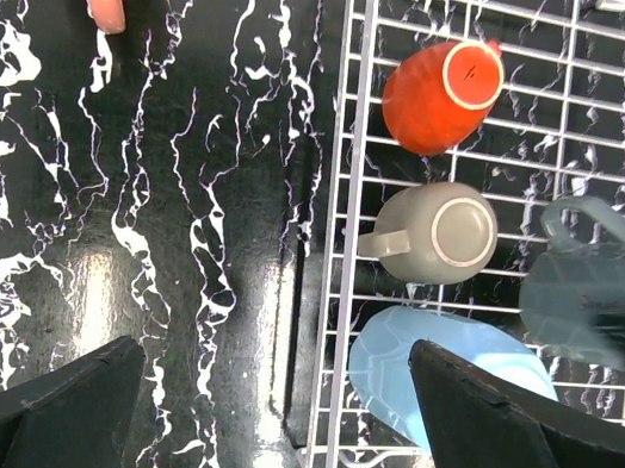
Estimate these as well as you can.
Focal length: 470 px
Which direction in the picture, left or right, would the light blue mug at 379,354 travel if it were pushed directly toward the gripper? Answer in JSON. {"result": "left"}
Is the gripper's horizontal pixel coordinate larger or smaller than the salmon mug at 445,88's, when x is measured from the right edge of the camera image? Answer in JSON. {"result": "larger"}
